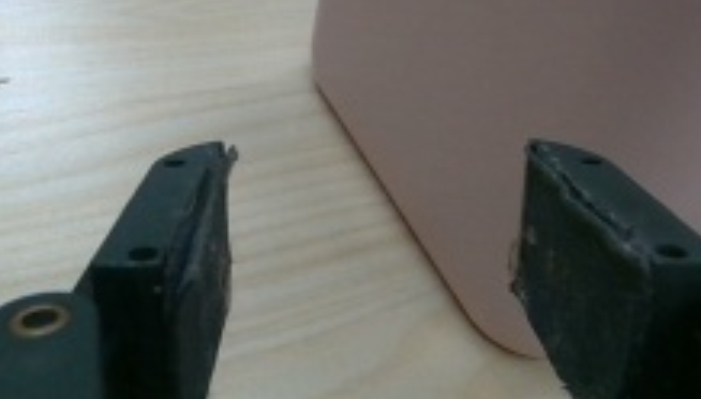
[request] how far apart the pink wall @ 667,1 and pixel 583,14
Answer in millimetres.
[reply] The direct distance between the pink wall @ 667,1 and pixel 583,14 works out to 17 mm.
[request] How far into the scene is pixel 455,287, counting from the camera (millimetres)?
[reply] Relative to the camera, pixel 455,287 sits at a depth of 198 mm.
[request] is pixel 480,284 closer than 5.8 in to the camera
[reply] No
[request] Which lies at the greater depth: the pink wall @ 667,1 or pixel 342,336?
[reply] Of the pink wall @ 667,1 and pixel 342,336, the one with the larger depth is pixel 342,336.
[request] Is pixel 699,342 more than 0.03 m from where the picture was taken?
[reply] Yes
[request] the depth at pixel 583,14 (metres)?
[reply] The z-distance from the camera to pixel 583,14 is 0.135 m.
